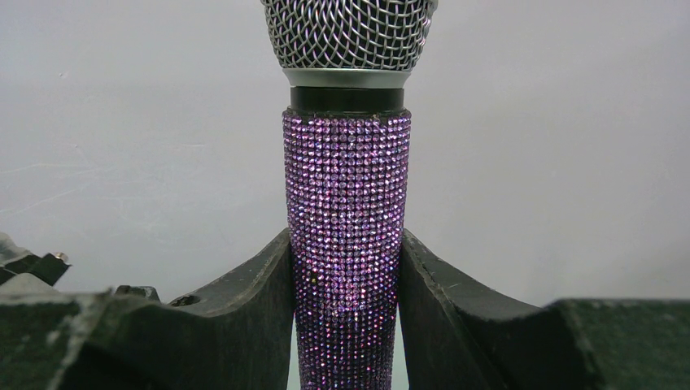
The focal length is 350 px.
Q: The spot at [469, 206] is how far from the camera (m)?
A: Its depth is about 0.66 m.
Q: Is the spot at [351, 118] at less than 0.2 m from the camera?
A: Yep
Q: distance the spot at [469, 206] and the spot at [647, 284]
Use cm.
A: I get 28 cm.
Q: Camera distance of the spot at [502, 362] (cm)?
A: The depth is 5 cm.
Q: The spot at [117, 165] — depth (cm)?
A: I'd say 54 cm.
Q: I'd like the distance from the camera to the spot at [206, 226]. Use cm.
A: Maybe 68 cm.
